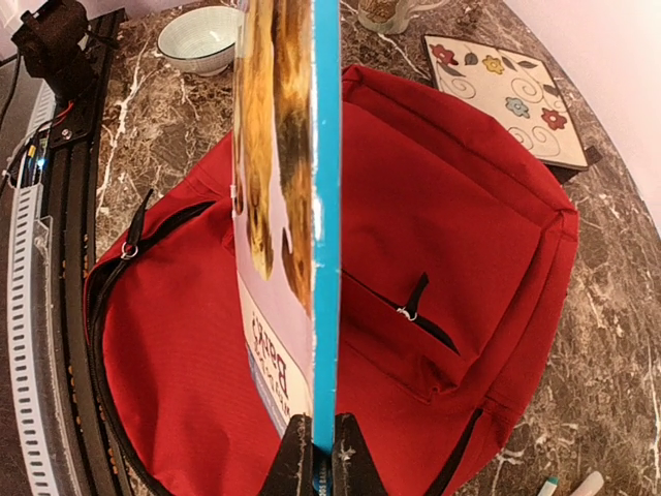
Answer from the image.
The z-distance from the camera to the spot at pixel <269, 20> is 94 millimetres.
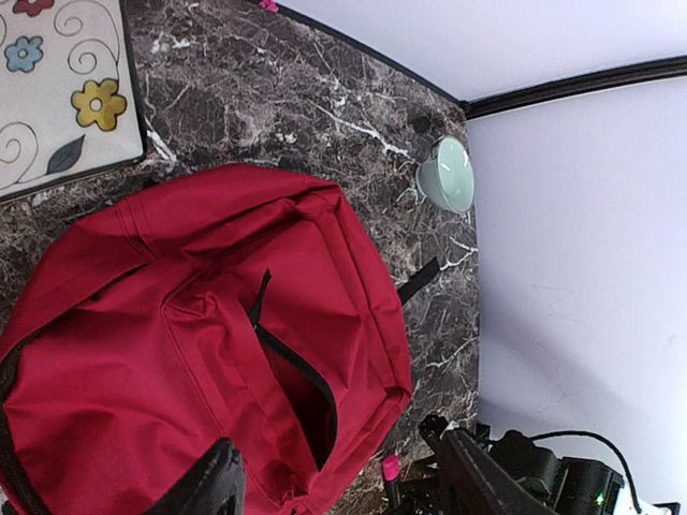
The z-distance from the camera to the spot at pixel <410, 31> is 482 millimetres.
